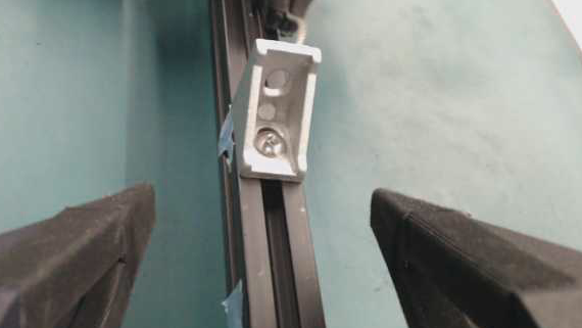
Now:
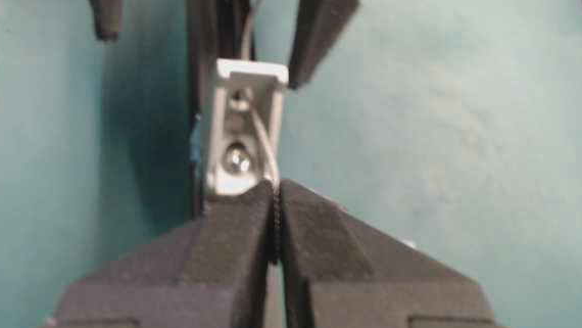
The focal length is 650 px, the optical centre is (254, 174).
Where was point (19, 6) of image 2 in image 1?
[51, 23]
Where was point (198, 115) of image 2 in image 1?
[230, 105]
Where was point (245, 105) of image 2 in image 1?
[278, 91]
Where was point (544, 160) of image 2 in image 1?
[556, 183]
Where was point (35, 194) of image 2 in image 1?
[63, 187]
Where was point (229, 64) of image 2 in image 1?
[266, 43]
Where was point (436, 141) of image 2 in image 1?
[451, 161]
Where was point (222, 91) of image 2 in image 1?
[259, 69]
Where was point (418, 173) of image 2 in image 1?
[435, 187]
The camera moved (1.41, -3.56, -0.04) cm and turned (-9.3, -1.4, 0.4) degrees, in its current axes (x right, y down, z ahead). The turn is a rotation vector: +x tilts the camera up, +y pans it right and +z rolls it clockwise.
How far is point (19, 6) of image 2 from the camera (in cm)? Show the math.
Match in image 1: (51, 23)
Lens distortion: small
With the camera's turn undone = (51, 23) rotated by (9.3, 1.4, -0.4) degrees = (57, -91)
Shift in y = -91 - 6 = -97 px
Pixels from centre = -91 - 174 = -265 px
Depth = (focal length × move down - pixels from centre × move ahead) / shift = (650 × (-3.56) - (-265) × (-0.04)) / (-97) = (-2314 - 10.6) / (-97) = -2324.6 / (-97) = 24.0 cm
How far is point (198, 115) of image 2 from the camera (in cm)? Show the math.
Match in image 1: (230, 105)
Lens distortion: small
With the camera's turn undone = (230, 105) rotated by (9.3, 1.4, -0.4) degrees = (245, -4)
Shift in y = -4 - 115 = -119 px
Pixels from centre = -4 - 174 = -178 px
Depth = (focal length × move down - pixels from centre × move ahead) / shift = (650 × (-3.56) - (-178) × (-0.04)) / (-119) = (-2314 - 7.12) / (-119) = -2321.12 / (-119) = 19.5 cm
